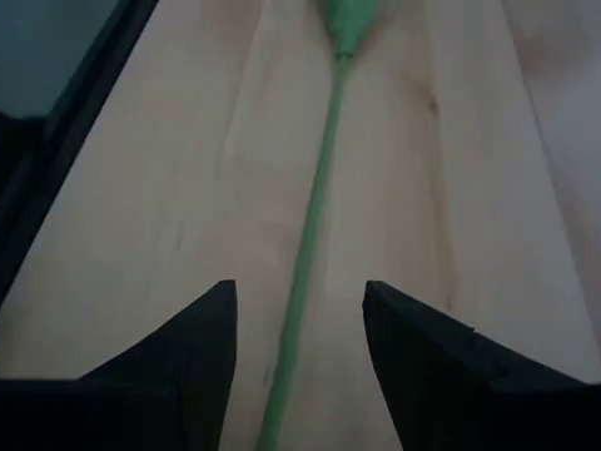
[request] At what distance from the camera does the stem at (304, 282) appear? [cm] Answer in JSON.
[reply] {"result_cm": 13.8}
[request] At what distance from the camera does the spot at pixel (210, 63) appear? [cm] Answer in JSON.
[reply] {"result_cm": 19.1}
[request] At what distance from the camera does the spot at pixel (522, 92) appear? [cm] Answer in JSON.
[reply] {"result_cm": 20.5}
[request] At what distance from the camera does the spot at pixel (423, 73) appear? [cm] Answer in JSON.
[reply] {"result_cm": 20.5}
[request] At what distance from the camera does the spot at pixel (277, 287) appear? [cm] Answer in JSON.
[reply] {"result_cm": 13.6}
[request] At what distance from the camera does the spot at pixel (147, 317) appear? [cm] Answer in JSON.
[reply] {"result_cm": 12.5}
